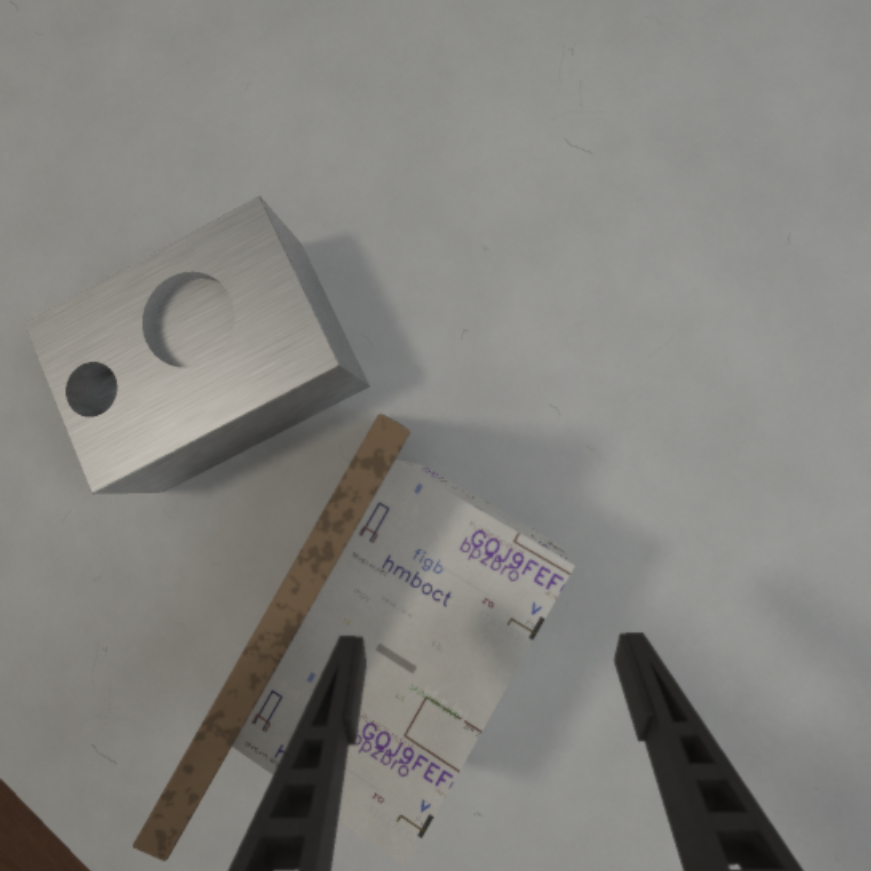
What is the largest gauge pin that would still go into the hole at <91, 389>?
23 millimeters.
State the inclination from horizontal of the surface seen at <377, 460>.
14°.
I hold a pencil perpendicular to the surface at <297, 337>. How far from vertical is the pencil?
0°.
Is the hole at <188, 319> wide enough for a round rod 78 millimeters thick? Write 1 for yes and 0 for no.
0
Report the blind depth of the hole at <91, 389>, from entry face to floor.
18 millimeters.
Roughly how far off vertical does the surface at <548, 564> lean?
89°.
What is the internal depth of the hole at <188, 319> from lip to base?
8 millimeters.
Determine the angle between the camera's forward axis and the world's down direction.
9°.
